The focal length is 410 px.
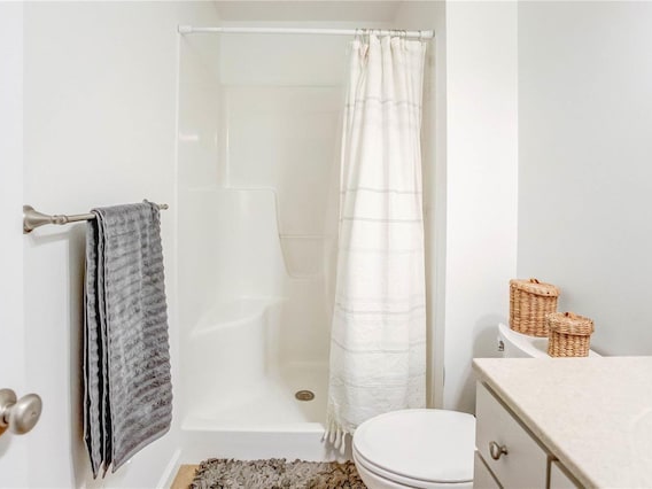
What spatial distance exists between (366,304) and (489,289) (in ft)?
1.62

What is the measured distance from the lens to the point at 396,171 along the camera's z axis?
168 cm

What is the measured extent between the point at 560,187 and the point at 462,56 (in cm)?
65

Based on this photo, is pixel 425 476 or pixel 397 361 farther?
pixel 397 361

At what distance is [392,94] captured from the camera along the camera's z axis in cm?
169

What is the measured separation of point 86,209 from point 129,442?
618 millimetres

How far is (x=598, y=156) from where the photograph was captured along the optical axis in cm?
121

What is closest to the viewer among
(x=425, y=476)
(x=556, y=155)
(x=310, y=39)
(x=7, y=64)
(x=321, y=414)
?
(x=7, y=64)

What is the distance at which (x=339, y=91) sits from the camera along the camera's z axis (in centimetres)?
267

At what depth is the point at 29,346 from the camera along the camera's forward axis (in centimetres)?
86

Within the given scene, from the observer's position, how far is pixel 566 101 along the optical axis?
1.35 meters

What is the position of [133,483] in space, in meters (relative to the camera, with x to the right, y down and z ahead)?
(-0.63, 0.78, 1.37)

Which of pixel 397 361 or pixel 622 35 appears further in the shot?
pixel 397 361

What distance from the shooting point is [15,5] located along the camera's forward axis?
0.53 meters

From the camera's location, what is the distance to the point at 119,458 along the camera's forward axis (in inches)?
41.6

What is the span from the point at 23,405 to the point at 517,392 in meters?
0.73

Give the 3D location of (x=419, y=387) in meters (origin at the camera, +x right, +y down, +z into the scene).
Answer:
(0.40, 0.60, 1.74)

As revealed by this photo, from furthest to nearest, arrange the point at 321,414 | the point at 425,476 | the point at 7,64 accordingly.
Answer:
the point at 321,414
the point at 425,476
the point at 7,64

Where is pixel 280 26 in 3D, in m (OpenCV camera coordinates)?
(-0.28, -1.34, 2.56)

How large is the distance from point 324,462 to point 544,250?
1273 millimetres

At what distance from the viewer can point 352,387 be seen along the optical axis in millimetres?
1685

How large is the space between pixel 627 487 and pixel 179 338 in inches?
64.8
